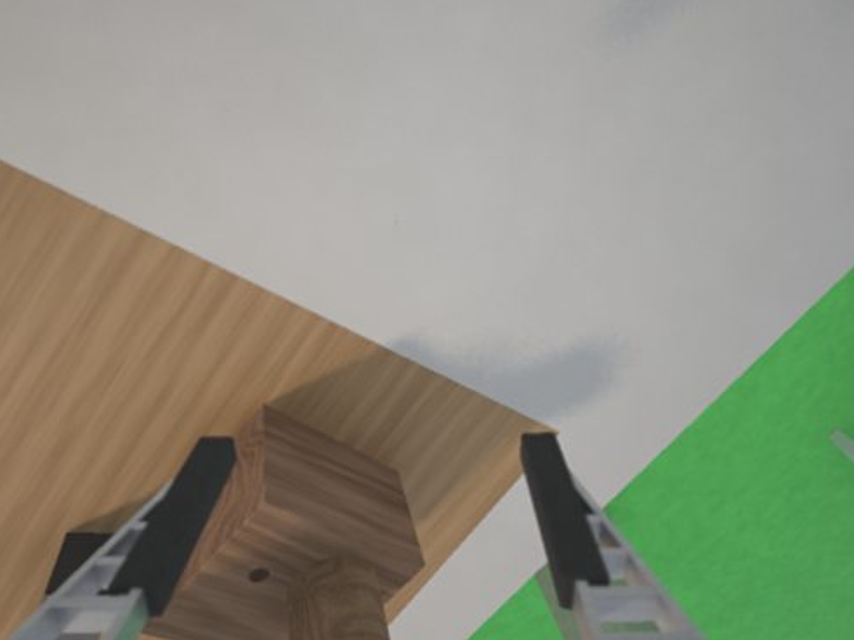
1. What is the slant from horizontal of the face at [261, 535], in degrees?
0°
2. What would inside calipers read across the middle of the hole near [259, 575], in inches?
0.3 inches
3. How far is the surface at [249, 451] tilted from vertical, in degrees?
0°
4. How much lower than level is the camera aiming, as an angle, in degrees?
55°
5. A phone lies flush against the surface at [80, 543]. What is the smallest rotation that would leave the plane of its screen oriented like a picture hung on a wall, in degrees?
0°
